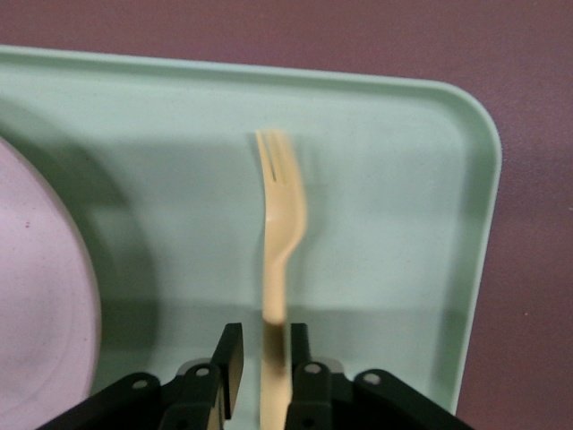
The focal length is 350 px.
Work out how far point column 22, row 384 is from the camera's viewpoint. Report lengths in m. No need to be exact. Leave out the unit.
0.18

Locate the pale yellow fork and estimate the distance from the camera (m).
column 282, row 215, 0.16 m

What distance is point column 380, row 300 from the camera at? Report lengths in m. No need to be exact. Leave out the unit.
0.17

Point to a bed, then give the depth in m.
Not visible.

